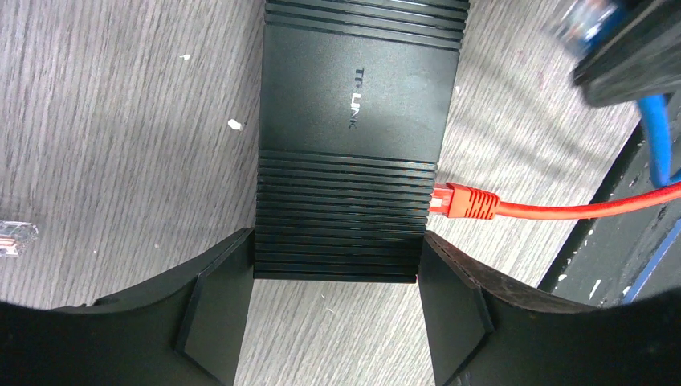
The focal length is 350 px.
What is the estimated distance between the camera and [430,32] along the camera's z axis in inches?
4.41

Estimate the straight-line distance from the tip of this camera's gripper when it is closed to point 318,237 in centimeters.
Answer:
2.2

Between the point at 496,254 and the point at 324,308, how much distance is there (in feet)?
0.320

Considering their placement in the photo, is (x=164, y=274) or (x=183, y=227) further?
(x=183, y=227)

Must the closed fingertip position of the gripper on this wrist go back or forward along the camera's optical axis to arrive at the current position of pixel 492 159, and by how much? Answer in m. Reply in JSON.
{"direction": "forward", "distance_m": 0.020}

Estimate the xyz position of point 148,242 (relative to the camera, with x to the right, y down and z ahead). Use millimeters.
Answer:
(-81, 20, 144)

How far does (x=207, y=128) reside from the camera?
5.33 inches

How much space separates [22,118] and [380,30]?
0.127 meters

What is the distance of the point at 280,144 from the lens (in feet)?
0.381

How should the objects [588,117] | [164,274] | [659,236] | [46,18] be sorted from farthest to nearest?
[659,236]
[588,117]
[46,18]
[164,274]

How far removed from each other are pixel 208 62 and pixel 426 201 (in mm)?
96

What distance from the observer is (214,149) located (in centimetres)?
13.8

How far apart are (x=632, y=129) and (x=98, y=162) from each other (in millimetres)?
253

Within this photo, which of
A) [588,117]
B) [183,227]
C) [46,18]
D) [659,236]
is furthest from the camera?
[659,236]

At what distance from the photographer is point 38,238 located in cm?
13.4

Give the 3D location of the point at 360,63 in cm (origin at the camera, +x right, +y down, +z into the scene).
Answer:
(0.7, -4.2, 11.1)

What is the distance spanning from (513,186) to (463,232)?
0.113 feet

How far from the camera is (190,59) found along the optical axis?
12.6 cm

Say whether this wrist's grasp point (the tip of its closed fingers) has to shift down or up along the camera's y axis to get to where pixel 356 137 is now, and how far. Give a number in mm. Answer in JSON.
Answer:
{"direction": "up", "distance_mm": 38}

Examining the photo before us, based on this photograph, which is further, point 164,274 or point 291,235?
point 291,235

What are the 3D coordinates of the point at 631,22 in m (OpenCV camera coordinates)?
(0.066, -0.039, 0.078)

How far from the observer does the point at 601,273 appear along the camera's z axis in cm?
21.2

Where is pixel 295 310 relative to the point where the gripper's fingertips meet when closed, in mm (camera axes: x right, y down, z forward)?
(-19, 39, 22)

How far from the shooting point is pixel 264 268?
0.128 meters

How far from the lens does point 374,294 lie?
17.9 cm

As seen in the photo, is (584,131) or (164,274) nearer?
(164,274)

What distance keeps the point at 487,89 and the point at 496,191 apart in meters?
0.052
